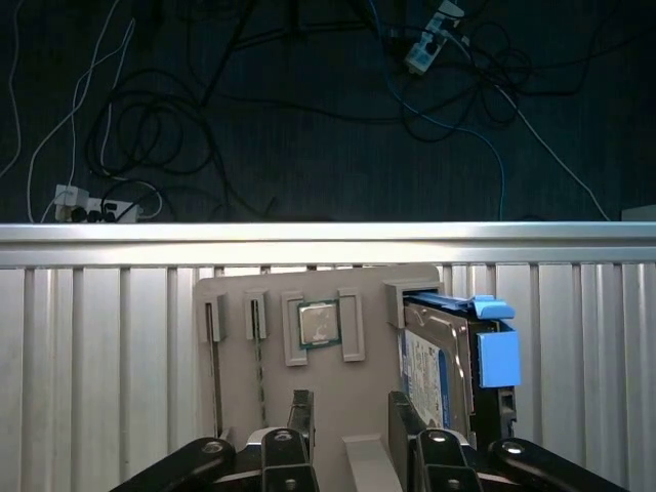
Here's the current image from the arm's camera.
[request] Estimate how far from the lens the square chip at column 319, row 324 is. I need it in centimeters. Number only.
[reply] 33.3
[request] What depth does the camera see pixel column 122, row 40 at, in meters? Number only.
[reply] 1.167
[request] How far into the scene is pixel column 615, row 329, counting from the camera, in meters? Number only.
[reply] 0.362
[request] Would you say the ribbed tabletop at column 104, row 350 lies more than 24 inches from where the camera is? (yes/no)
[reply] no
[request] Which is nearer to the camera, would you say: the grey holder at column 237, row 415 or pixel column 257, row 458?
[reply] pixel column 257, row 458
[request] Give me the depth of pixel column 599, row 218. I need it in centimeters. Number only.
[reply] 120.3
